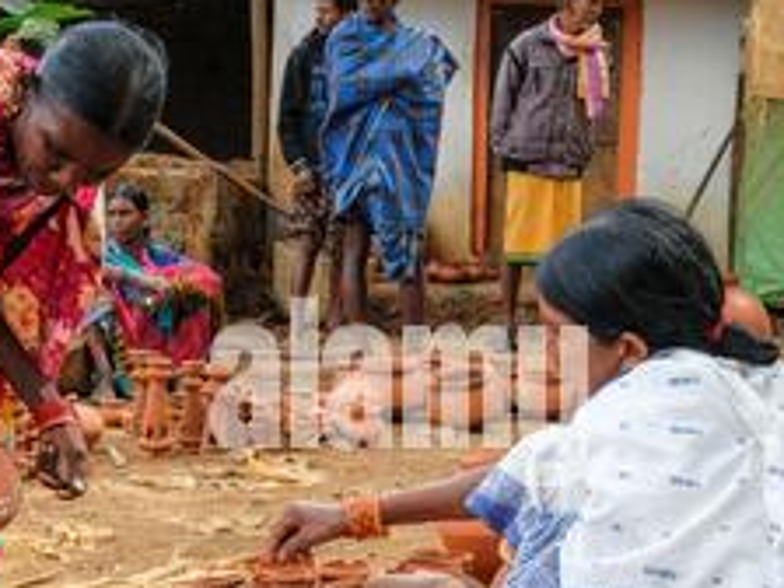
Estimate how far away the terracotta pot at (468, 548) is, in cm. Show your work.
Opposite edges: (440, 523), (496, 575)
True span ≈ 20.0 cm
Span in pixels = √((496 − 440)² + (575 − 523)²) = 76 px
Focal length ≈ 1660 px
Distance from the camera = focal length × true span ÷ span in pixels = 1660 × 20.0 ÷ 76 = 436.8 cm
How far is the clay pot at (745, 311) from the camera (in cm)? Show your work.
Opposite edges: (724, 291), (774, 336)
True span ≈ 26.7 cm
Span in pixels = √((774 − 724)² + (336 − 291)²) = 67 px
Distance from the camera = focal length × true span ÷ span in pixels = 1660 × 26.7 ÷ 67 = 661.5 cm
